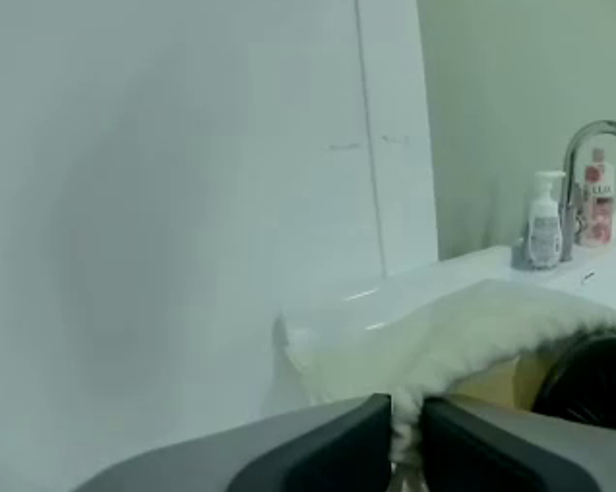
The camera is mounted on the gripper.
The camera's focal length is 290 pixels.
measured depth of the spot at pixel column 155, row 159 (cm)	35
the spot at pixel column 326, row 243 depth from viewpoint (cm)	40
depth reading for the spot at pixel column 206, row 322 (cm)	39
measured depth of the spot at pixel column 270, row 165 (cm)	37
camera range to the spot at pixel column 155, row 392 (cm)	40
